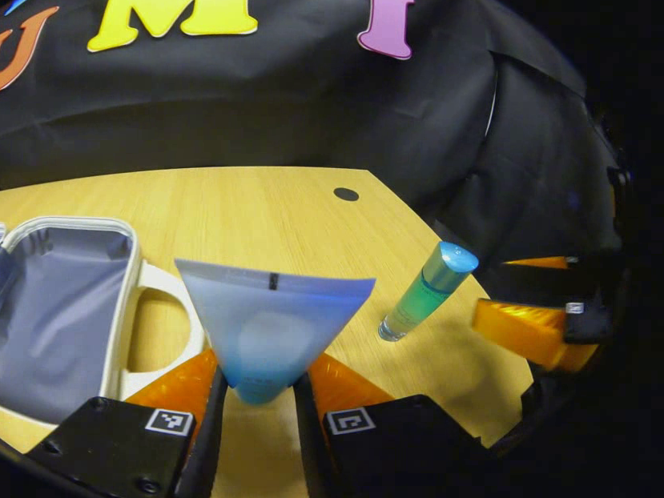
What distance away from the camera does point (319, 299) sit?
0.070 m

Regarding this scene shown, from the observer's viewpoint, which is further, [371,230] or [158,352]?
[371,230]

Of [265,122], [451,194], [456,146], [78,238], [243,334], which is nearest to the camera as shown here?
[243,334]

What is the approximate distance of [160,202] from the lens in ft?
1.159

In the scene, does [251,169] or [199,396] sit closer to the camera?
[199,396]

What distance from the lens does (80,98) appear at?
0.212 meters

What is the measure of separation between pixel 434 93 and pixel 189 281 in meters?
0.715

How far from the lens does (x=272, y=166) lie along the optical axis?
0.531m

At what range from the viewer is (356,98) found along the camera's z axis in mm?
469

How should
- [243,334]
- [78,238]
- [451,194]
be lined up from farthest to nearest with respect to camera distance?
[451,194], [78,238], [243,334]

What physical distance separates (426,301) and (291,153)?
0.451 meters

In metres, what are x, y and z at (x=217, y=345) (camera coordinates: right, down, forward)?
(-0.040, 0.042, 0.081)

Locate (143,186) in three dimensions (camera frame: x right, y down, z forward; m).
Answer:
(-0.351, -0.138, 0.372)

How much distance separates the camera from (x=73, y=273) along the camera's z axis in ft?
0.594

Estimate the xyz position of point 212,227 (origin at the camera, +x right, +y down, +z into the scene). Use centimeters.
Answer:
(-17.5, -3.5, 34.4)

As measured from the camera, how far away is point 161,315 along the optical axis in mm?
221

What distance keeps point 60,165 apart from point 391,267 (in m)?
0.706

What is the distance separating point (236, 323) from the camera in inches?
2.83

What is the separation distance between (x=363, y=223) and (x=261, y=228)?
17.9 cm

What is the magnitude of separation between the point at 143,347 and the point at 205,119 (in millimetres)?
456

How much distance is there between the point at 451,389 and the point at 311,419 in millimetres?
276

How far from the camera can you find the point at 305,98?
16.98 inches

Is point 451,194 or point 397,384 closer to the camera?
point 397,384
